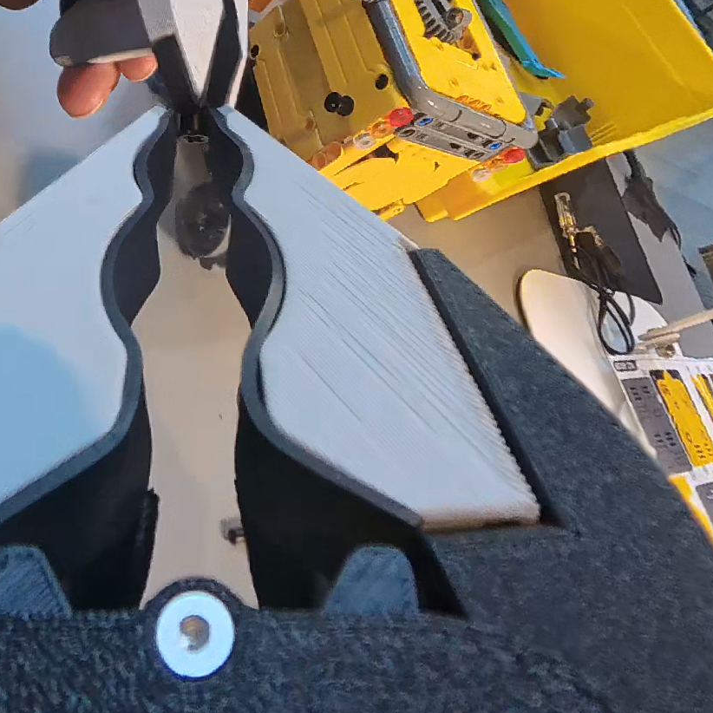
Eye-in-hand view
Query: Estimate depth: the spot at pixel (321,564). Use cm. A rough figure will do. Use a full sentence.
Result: The camera sees the spot at pixel (321,564) at a depth of 8 cm.
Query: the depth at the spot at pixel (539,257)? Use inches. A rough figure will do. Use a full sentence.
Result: The spot at pixel (539,257) is at a depth of 19 in.
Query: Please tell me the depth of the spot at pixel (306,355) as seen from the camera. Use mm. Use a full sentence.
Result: Seen from the camera, the spot at pixel (306,355) lies at a depth of 83 mm.
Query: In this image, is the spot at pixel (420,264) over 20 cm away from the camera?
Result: No.
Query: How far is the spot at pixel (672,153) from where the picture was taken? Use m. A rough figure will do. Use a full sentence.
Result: The estimated depth of the spot at pixel (672,153) from the camera is 2.97 m.
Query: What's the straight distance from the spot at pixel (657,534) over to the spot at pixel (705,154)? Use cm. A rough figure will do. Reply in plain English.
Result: Straight-line distance, the spot at pixel (657,534) to the spot at pixel (705,154): 360 cm.
